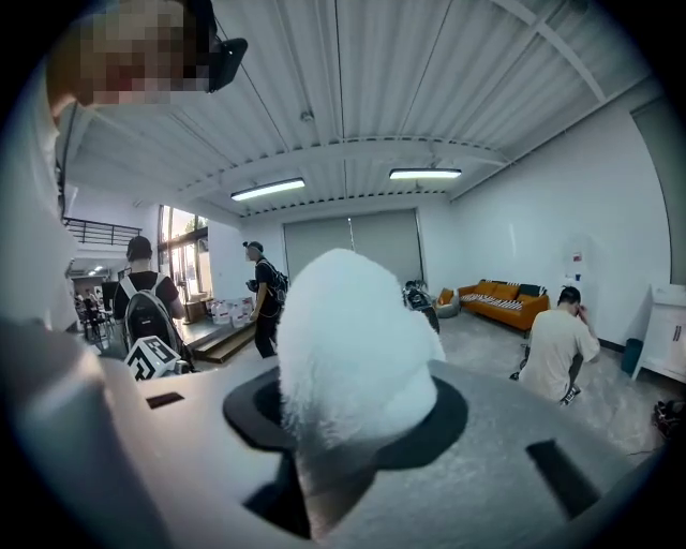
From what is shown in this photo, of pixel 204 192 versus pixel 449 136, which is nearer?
pixel 449 136

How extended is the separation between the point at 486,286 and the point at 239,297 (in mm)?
6162

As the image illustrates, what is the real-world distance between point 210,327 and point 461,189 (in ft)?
21.951

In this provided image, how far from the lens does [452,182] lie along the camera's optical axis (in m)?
3.156

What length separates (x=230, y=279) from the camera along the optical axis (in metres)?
4.098

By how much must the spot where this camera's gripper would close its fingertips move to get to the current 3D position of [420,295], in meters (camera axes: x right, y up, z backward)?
(1.128, -0.333, -2.133)

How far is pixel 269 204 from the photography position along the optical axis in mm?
3495

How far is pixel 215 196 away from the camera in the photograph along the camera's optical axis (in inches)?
98.51

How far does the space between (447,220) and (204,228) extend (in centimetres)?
745.6

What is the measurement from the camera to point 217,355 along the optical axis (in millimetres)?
2108

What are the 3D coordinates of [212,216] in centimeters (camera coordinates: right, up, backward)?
(-282.8, 114.2, -281.0)

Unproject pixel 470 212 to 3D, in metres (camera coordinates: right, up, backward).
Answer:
(2.981, 1.344, -3.168)

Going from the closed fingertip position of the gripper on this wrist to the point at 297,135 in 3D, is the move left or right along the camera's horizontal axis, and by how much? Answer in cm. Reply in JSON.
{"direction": "left", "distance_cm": 56.8}

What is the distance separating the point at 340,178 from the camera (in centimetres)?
288.6

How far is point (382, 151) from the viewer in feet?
6.044

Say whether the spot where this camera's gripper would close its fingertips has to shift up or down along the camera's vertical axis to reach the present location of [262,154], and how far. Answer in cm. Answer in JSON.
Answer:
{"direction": "up", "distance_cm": 163.1}

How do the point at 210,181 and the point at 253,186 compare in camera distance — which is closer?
the point at 210,181

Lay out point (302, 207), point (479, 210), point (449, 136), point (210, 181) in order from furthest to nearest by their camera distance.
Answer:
point (302, 207) > point (479, 210) > point (210, 181) > point (449, 136)

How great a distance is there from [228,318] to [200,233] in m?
3.312

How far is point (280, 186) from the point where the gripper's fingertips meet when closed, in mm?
2594

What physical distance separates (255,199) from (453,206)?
4.914 meters

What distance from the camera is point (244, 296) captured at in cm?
411.8

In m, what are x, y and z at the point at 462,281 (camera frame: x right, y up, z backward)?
(3.109, -0.322, -3.713)

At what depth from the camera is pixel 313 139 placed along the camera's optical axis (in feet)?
5.658

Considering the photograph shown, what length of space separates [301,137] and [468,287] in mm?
4203

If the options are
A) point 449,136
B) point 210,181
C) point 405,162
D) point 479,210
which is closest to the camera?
point 449,136

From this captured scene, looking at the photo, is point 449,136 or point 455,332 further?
point 455,332
